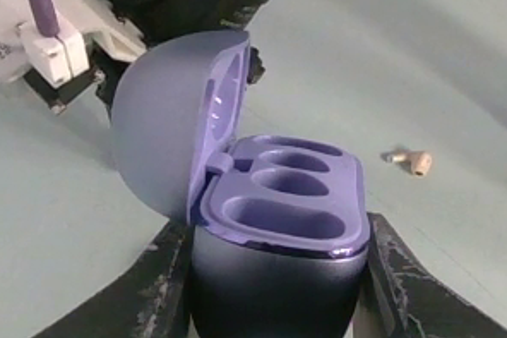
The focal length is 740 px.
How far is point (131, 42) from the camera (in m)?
0.297
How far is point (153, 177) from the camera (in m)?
0.134
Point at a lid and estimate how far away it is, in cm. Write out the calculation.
Pixel: (178, 91)
Endpoints: (152, 206), (194, 35)
Size in the image = √((194 - 152)² + (206 - 35)²) = 176 px
True size ≈ 3.4 cm
Distance from the camera = focal length · true size / size in the image = 740 · 3.4 / 176 = 14.3 cm
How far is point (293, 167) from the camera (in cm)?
13.9
